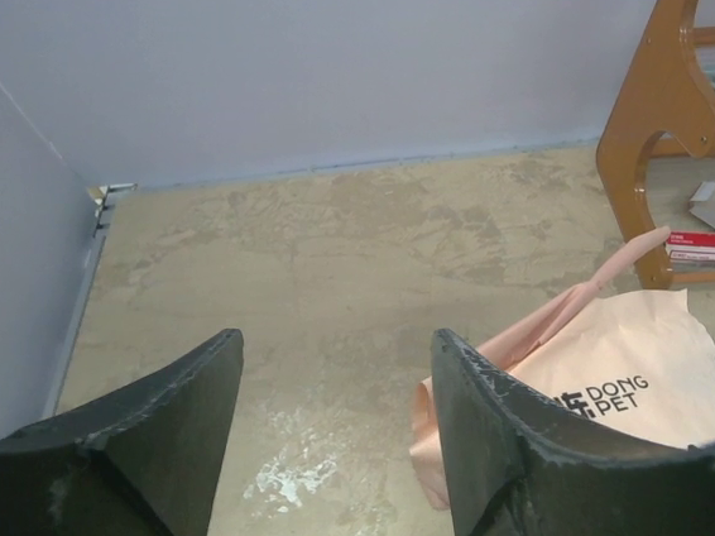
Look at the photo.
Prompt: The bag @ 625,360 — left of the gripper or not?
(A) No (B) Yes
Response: A

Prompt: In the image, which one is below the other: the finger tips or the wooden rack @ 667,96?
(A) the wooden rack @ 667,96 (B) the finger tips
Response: B

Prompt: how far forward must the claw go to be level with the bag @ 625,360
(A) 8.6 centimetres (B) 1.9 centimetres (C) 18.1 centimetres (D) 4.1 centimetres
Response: D

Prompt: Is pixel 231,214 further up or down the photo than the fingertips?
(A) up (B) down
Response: A

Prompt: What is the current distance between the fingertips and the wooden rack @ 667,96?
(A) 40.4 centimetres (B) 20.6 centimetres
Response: A

